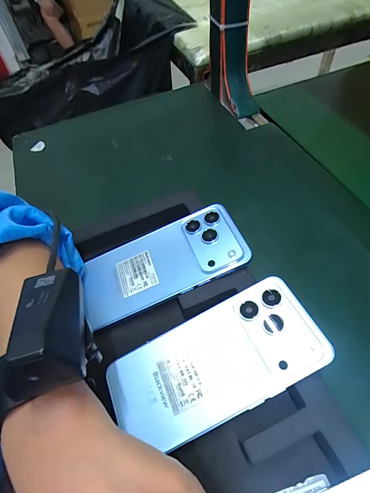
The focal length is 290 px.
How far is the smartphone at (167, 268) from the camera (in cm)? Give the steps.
Opposite edges: (85, 300), (239, 231)
Real span across the view ≈ 16.3 cm
Span in pixels = √((239 − 85)² + (300 − 231)²) = 169 px
Distance = focal length × real span / span in pixels = 290 × 16.3 / 169 = 28.0 cm
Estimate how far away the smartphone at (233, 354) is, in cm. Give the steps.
Opposite edges: (117, 421), (310, 316)
Real span across the view ≈ 16.6 cm
Span in pixels = √((310 − 117)² + (421 − 316)²) = 220 px
Distance = focal length × real span / span in pixels = 290 × 16.6 / 220 = 21.9 cm
